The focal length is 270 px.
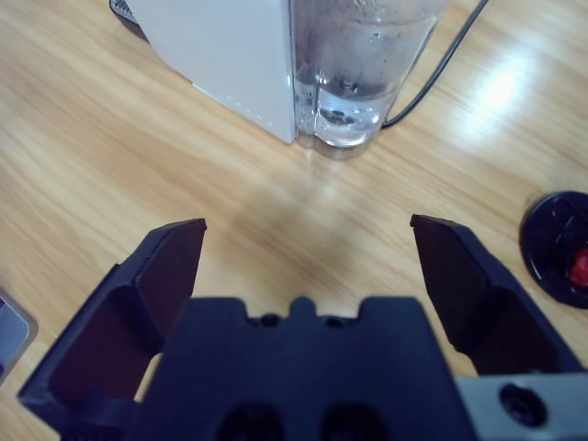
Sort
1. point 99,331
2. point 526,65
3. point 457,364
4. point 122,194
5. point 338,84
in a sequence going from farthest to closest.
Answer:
point 526,65 → point 122,194 → point 457,364 → point 338,84 → point 99,331

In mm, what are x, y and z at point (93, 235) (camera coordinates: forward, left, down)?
(255, 196, 2)

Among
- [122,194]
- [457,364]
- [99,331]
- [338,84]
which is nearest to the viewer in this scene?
[99,331]

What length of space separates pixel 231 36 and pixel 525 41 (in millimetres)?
339

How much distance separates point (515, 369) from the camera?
6.7cm

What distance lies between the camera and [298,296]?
0.24m

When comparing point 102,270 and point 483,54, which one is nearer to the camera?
point 102,270

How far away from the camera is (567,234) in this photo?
0.796ft

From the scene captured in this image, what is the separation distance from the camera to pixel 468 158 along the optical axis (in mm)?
272

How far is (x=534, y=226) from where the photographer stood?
250 mm

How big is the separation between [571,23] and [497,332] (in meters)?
0.46

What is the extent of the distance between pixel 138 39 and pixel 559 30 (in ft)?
1.62

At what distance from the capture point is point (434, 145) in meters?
0.28

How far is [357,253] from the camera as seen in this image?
25.2cm

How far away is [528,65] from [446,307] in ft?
1.17

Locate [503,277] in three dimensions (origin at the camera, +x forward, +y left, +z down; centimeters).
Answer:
(7.5, -5.6, 1.2)

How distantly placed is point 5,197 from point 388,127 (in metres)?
0.39

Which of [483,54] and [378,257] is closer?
[378,257]

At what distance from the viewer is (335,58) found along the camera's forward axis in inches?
6.25

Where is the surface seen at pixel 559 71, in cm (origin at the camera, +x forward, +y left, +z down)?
(29.4, -29.0, -18.3)

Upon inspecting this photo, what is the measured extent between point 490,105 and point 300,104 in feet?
0.70

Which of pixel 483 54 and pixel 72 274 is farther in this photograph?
pixel 483 54

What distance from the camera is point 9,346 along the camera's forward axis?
22.5 centimetres
